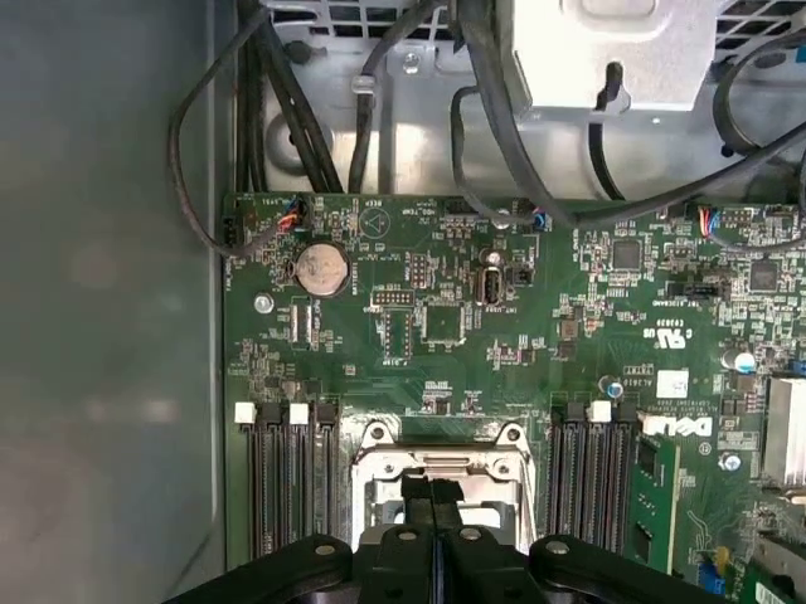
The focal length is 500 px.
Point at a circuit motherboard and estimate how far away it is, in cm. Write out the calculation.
Position in the image: (631, 342)
Edge pixels: (224, 381), (767, 404)
Span in pixels = √((767 - 224)² + (404 - 381)²) = 543 px
Real span ≈ 22.9 cm
Depth = focal length · real span / span in pixels = 500 · 22.9 / 543 = 21.1 cm
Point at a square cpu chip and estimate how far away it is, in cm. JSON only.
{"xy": [625, 251], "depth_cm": 20.3}
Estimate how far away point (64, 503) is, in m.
0.107
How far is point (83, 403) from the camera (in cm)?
11.2
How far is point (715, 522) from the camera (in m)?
0.213
